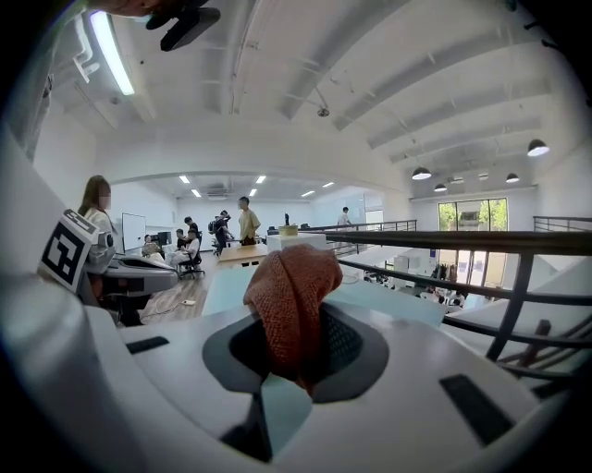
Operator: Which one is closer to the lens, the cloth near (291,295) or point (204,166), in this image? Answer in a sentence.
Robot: Between the cloth near (291,295) and point (204,166), the lens is nearest to the cloth near (291,295).
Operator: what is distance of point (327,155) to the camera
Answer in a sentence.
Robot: Point (327,155) has a depth from the camera of 3.30 metres.
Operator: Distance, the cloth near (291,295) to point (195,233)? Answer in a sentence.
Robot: The real-world distance between the cloth near (291,295) and point (195,233) is approximately 4.02 metres.
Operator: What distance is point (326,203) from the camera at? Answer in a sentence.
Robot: The distance between the lens and point (326,203) is 5.75 metres.
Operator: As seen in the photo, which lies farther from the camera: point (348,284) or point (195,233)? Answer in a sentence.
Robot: From the camera's viewpoint, the farther of point (348,284) and point (195,233) is point (195,233).
